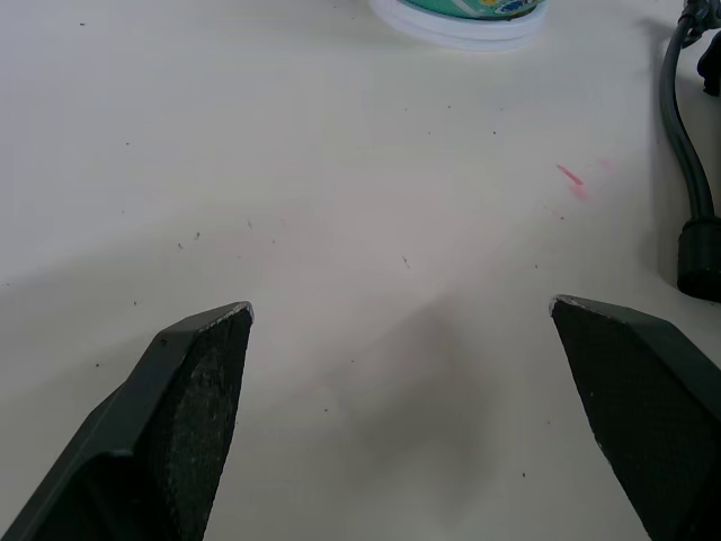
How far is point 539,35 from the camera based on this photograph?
10.31 inches

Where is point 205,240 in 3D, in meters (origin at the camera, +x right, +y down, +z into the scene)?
(-0.051, -0.011, 0.145)

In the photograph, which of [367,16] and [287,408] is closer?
[287,408]

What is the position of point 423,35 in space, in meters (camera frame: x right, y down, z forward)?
(0.035, -0.132, 0.244)

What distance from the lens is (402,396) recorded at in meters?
0.121

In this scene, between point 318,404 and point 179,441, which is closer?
point 179,441

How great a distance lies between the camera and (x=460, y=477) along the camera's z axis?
0.358 ft

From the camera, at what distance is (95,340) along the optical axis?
121 millimetres

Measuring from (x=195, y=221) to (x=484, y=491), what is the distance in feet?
0.388

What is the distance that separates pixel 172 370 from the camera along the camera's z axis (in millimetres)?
65

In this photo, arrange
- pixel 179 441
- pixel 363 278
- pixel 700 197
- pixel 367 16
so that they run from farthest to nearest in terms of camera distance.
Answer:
1. pixel 367 16
2. pixel 700 197
3. pixel 363 278
4. pixel 179 441

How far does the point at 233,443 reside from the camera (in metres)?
0.105

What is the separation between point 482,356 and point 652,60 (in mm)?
238

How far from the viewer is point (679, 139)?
209 mm

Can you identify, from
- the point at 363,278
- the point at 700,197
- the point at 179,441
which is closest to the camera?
the point at 179,441

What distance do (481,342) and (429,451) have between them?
0.118 feet

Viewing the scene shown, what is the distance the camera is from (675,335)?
7.1 centimetres

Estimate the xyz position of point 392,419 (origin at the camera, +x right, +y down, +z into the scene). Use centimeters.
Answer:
(0.8, 3.8, 11.7)

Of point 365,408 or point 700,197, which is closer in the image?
point 365,408

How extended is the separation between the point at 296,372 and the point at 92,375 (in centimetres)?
5.2

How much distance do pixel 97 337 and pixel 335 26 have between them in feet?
0.653

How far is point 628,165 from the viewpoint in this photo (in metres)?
0.195

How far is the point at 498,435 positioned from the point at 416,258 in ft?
0.199
